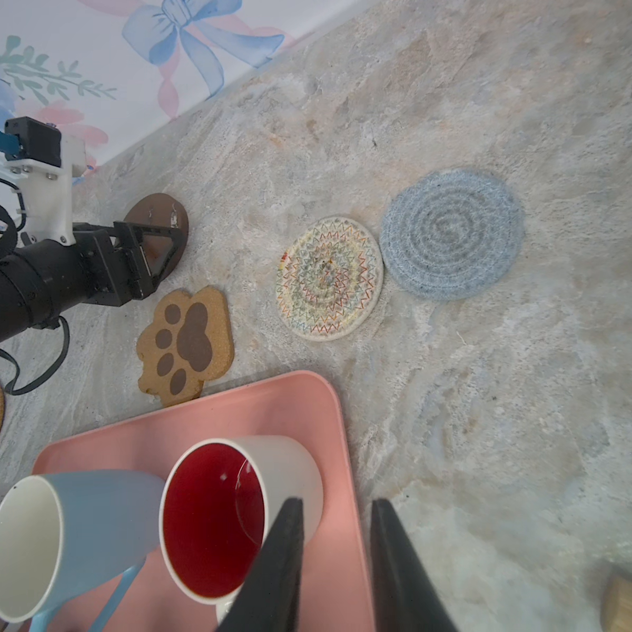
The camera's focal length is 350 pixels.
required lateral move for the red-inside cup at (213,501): left
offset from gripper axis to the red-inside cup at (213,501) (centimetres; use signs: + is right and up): [-9.8, -15.0]
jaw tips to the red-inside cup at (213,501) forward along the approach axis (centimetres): 12.0
